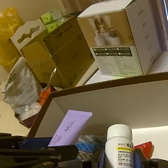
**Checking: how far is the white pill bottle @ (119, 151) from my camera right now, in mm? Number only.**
121

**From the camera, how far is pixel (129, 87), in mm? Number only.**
239

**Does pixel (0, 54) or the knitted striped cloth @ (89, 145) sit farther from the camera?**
pixel (0, 54)

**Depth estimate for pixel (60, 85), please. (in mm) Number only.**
1127

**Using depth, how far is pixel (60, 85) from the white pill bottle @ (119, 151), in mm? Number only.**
1023

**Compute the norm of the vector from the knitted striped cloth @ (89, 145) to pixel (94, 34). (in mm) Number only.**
252

